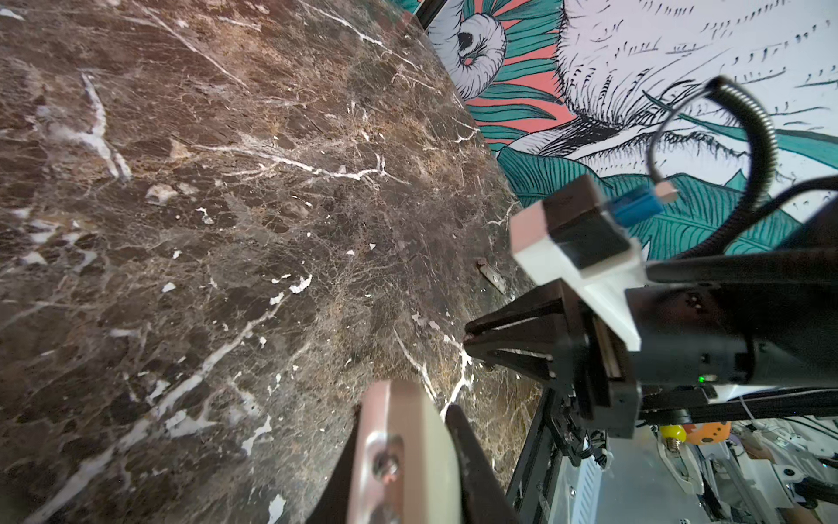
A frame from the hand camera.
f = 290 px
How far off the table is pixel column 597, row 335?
147 millimetres
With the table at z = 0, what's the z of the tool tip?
124 millimetres
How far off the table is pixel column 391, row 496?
151 millimetres
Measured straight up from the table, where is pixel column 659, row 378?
163 millimetres
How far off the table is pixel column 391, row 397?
148 millimetres
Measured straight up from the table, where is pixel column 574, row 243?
170 millimetres
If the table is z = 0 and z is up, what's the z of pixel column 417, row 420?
153 millimetres
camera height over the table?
205 millimetres
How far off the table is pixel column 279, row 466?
0 millimetres
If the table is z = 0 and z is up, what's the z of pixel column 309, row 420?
0 millimetres
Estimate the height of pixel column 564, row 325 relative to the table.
134 millimetres
